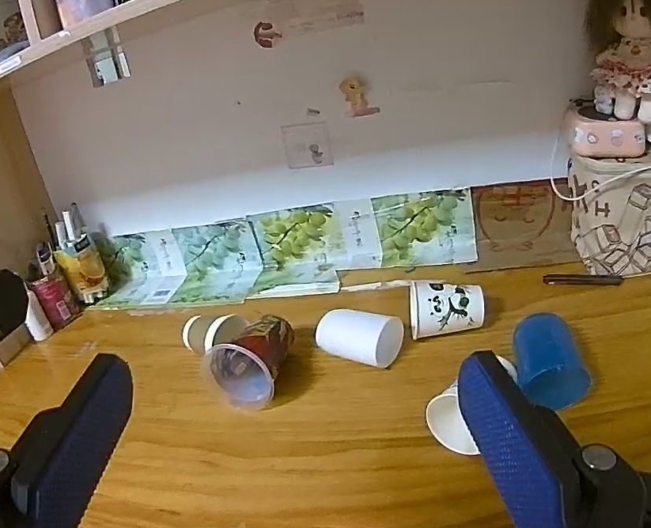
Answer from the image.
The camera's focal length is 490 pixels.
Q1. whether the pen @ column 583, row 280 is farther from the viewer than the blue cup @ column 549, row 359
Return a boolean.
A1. true

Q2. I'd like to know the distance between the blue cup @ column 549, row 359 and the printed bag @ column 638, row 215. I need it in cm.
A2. 26.9 cm

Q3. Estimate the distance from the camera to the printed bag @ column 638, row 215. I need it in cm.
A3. 54.2 cm

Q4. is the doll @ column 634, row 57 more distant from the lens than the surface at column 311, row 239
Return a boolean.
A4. false

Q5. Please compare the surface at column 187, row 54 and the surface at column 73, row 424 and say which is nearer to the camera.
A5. the surface at column 73, row 424

